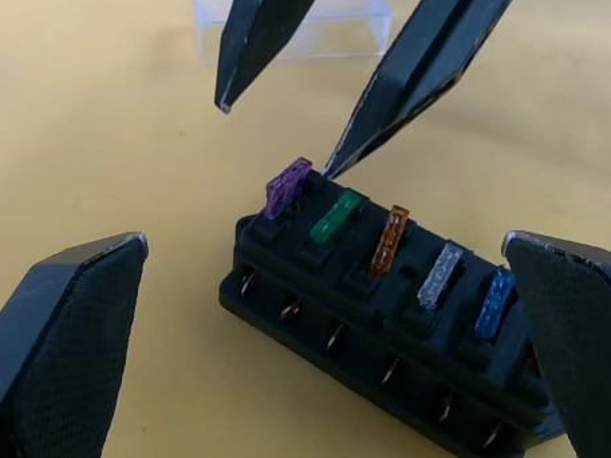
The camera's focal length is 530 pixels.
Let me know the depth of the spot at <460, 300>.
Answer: Approximately 14.7 centimetres.
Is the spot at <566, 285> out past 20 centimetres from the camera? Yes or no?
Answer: no
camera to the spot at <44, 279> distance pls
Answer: Looks like 7.1 centimetres.
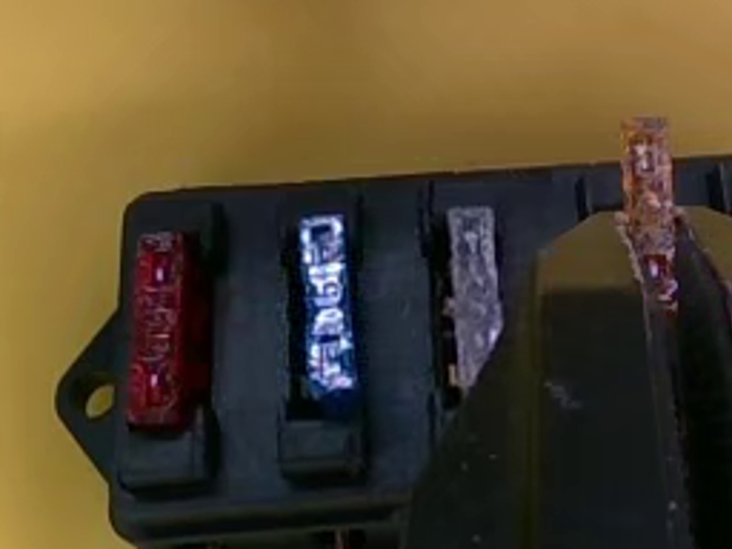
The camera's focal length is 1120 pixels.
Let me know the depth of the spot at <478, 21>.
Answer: Approximately 15.9 centimetres.
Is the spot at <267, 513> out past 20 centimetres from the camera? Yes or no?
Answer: no
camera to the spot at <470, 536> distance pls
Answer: Looks like 6.4 centimetres.
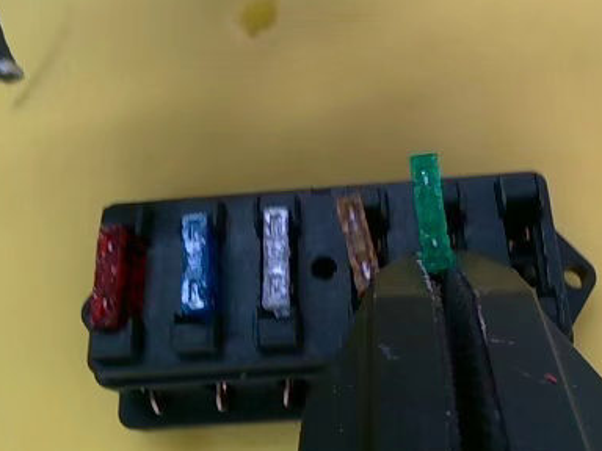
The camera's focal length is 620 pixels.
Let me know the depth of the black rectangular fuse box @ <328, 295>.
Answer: Approximately 11.9 centimetres.
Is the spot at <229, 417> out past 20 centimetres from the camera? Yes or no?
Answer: no
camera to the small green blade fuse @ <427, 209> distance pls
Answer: Looks like 10.1 centimetres.
